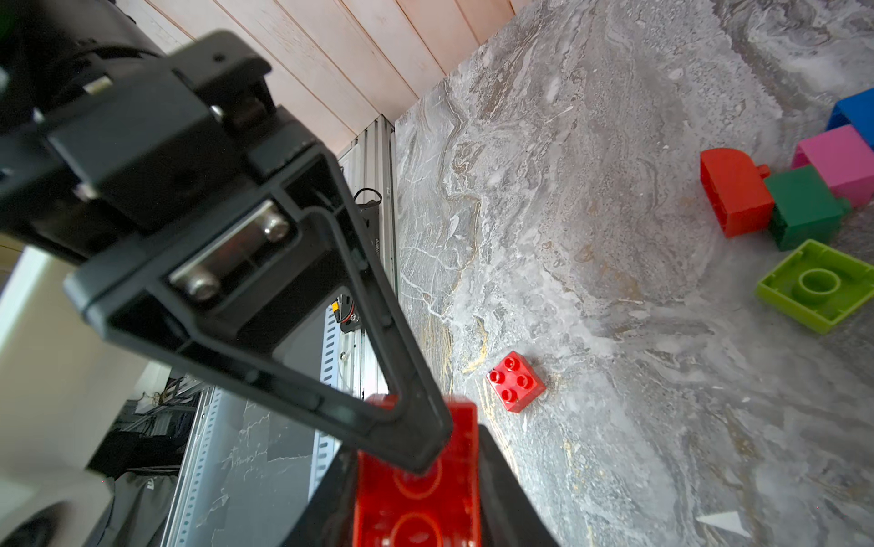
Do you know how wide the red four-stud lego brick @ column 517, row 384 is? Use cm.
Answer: 3.3 centimetres, roughly.
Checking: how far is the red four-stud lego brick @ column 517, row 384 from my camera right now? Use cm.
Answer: 23.3 centimetres, roughly.
